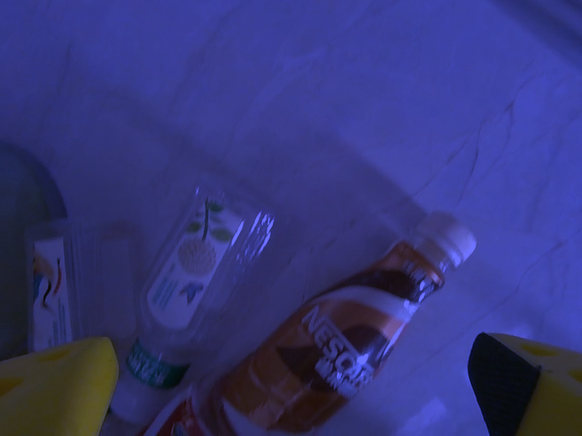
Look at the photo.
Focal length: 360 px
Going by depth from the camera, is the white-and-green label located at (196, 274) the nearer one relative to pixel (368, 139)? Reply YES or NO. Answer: YES
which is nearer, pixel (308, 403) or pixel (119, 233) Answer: Pixel (308, 403), it seems.
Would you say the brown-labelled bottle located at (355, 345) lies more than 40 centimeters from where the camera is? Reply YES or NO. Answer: NO
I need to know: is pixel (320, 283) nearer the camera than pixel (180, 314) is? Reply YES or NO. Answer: NO
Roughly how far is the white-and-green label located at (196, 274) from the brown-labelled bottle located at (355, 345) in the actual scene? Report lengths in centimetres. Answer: I get 9.5 centimeters.
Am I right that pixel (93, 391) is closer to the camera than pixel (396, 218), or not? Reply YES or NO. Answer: YES
